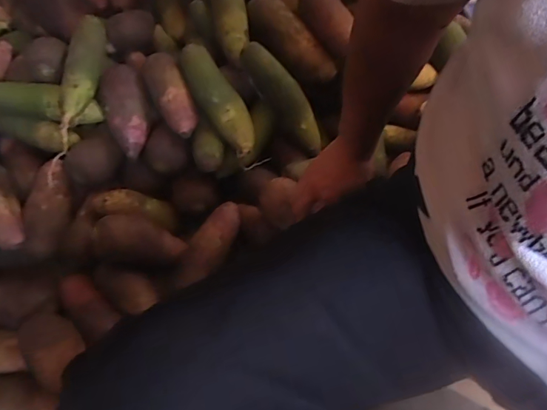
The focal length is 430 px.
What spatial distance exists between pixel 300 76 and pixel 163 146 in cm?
26.3

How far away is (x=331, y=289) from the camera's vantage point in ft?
1.021

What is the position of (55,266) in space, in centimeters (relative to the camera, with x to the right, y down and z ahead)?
(-37.5, 10.5, 75.6)

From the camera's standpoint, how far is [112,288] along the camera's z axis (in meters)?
0.666

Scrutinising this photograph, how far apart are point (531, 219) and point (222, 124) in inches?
21.61

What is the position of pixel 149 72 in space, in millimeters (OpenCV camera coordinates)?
(-204, -218, 719)

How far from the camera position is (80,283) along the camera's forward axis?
2.301 ft

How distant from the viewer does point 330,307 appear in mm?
307

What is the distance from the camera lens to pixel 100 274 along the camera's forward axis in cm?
68.0

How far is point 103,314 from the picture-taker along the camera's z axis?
661 mm

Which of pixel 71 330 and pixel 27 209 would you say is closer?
pixel 71 330

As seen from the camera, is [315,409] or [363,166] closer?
[315,409]

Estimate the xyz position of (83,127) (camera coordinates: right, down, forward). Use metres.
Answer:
(-0.341, -0.139, 0.787)

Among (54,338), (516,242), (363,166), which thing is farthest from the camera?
(54,338)

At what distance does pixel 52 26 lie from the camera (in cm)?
86.9

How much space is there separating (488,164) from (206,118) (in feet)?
1.764

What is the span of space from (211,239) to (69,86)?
33.2 centimetres

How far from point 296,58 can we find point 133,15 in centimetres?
33.4

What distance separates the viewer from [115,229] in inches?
26.22

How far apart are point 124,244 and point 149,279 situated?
66 mm

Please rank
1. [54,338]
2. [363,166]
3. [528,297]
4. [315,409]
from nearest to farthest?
[528,297] → [315,409] → [363,166] → [54,338]

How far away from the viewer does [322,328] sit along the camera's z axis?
11.86 inches

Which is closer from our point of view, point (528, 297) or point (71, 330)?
point (528, 297)
